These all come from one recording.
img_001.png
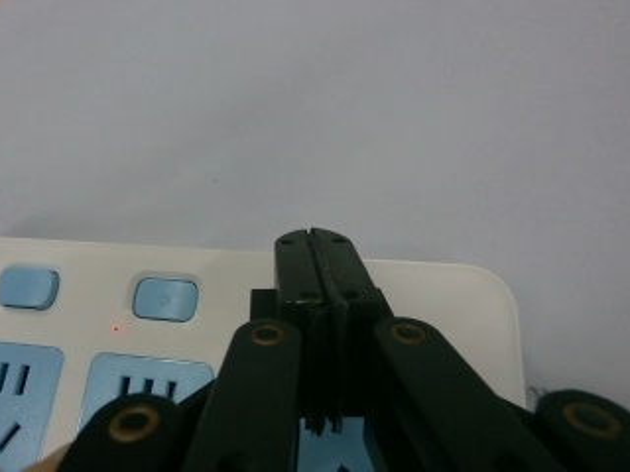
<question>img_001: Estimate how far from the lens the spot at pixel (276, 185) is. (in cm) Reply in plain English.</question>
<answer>The spot at pixel (276, 185) lies at roughly 15.8 centimetres from the camera.</answer>
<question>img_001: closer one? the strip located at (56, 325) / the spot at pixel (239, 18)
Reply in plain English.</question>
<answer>From the camera's viewpoint, the closer of the strip located at (56, 325) and the spot at pixel (239, 18) is the strip located at (56, 325).</answer>
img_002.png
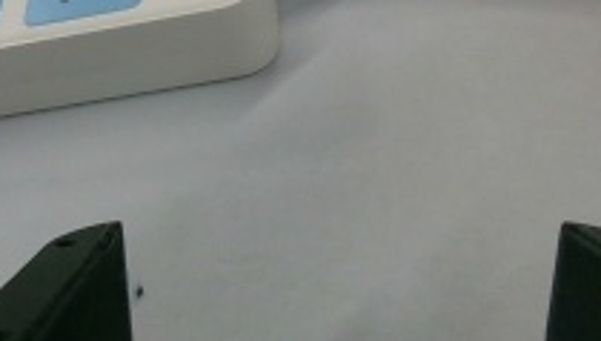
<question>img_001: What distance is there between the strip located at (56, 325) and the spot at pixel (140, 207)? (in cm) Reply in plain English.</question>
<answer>The distance from the strip located at (56, 325) to the spot at pixel (140, 207) is 5.7 centimetres.</answer>
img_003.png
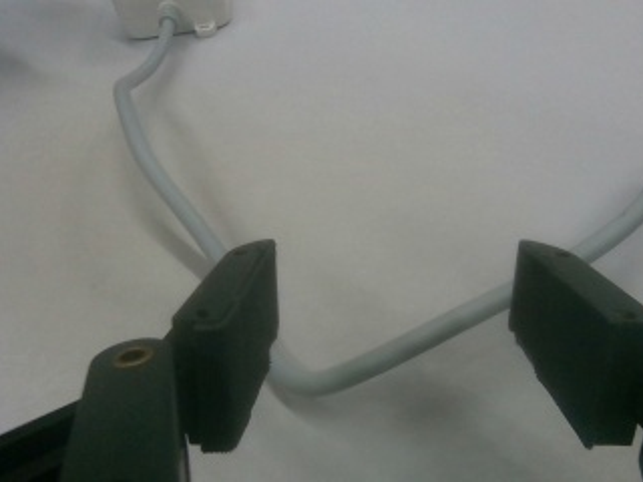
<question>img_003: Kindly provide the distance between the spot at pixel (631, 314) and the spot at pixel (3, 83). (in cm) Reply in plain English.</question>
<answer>The Euclidean distance from the spot at pixel (631, 314) to the spot at pixel (3, 83) measures 33.5 centimetres.</answer>
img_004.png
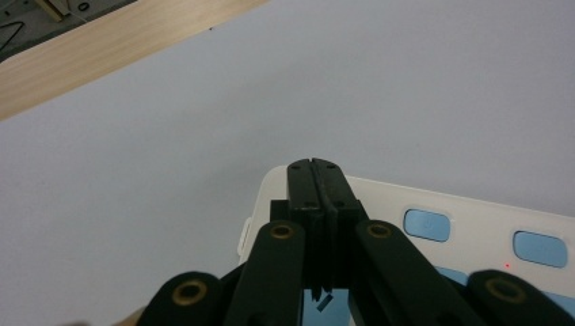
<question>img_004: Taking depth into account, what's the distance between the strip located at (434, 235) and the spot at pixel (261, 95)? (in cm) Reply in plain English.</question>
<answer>The Euclidean distance from the strip located at (434, 235) to the spot at pixel (261, 95) measures 13.0 centimetres.</answer>
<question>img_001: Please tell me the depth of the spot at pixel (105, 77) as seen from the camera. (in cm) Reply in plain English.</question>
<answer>The spot at pixel (105, 77) appears at a camera distance of 17.8 centimetres.</answer>
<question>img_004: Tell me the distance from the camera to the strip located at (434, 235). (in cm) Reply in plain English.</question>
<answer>The distance between the camera and the strip located at (434, 235) comes out to 12.0 centimetres.</answer>
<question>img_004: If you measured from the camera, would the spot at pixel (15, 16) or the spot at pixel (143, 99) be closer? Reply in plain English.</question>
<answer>Comparing the spot at pixel (15, 16) with the spot at pixel (143, 99), the nearer to the camera is the spot at pixel (143, 99).</answer>
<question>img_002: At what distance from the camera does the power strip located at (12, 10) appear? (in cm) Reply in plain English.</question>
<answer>The power strip located at (12, 10) has a depth from the camera of 17.6 centimetres.</answer>
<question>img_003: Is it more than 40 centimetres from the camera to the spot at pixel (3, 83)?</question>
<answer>no</answer>
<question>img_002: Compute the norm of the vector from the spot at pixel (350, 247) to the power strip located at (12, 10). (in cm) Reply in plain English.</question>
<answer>Between the spot at pixel (350, 247) and the power strip located at (12, 10), the distance is 11.6 centimetres.</answer>
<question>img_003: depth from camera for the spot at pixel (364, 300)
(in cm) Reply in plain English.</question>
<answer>The spot at pixel (364, 300) has a depth from the camera of 15.9 centimetres.</answer>
